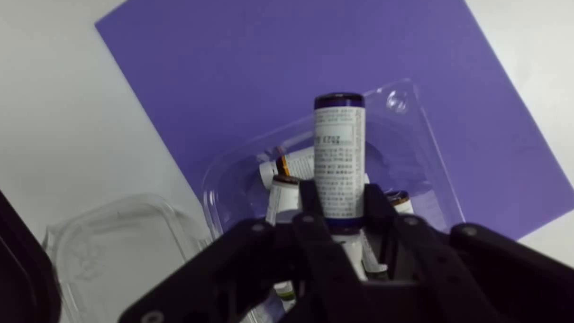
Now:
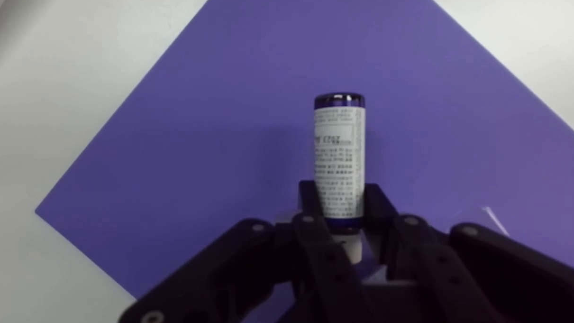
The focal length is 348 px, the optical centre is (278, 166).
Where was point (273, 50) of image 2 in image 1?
out of view
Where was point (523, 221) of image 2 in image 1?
[451, 139]
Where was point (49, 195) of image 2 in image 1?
[108, 16]
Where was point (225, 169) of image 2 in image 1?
[241, 34]
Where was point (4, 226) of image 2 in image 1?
[69, 31]
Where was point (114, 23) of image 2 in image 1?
out of view
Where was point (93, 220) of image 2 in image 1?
[134, 45]
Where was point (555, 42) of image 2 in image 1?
[516, 9]
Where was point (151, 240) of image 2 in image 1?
[171, 73]
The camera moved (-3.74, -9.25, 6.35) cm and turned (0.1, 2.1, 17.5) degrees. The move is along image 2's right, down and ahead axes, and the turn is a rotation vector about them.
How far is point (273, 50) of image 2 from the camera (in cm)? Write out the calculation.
Same point in image 1: out of view, so can't triangulate
Depth by eye ≈ 20.9 cm
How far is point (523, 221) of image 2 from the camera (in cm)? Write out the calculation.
Same point in image 1: (451, 139)
Lens distortion: small
Without the rotation = (451, 139) rotated by (-0.1, -2.1, -17.5) degrees = (420, 92)
Shift in y = 92 - 221 = -129 px
Pixels from centre = 92 - 166 = -74 px
Depth = (focal length * move down - pixels from centre * move ahead) / shift = (348 * (-9.25) - (-74) * 6.35) / (-129) = (-3219 - (-469.9)) / (-129) = -2749.1 / (-129) = 21.3 cm
